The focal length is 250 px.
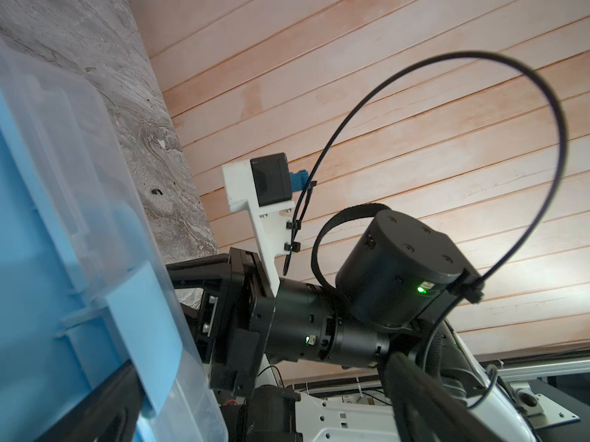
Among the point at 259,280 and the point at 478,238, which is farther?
the point at 478,238

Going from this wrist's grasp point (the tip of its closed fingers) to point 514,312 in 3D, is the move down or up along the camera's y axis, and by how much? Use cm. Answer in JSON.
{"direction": "down", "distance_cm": 14.9}

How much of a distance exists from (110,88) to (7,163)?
1.296 feet

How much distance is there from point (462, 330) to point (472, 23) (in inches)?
24.50

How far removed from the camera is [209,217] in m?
0.627

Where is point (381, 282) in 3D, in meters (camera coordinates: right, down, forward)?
(0.053, 0.036, 0.162)

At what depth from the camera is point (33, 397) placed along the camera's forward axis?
0.220 feet

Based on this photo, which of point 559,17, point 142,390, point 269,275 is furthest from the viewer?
point 559,17

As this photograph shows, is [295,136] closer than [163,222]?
No

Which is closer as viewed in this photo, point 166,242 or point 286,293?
point 286,293

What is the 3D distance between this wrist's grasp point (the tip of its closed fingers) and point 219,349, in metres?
0.085

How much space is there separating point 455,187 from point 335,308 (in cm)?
51.7

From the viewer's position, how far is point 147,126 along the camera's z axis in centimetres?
42.3

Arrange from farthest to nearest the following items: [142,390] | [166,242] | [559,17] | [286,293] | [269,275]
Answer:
[559,17]
[166,242]
[286,293]
[269,275]
[142,390]

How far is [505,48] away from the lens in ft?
1.715

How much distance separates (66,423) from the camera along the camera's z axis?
5.7 cm

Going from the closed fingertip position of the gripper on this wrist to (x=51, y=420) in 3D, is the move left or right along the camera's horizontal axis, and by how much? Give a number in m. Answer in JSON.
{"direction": "left", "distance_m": 0.066}

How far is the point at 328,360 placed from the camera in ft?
0.635

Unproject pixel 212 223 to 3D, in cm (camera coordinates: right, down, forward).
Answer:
(-21.8, 0.6, 63.1)

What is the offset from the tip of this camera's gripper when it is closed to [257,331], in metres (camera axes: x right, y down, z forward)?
(-0.011, 0.009, 0.055)

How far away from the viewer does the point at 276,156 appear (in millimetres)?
165

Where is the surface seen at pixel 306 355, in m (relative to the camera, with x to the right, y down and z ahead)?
(0.008, 0.096, 0.188)

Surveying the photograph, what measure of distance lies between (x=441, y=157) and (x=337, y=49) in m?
0.305

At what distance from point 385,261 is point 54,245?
160mm

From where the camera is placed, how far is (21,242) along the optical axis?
0.225 ft

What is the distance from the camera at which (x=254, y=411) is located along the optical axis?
1.080 ft

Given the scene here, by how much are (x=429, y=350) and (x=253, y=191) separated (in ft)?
0.563
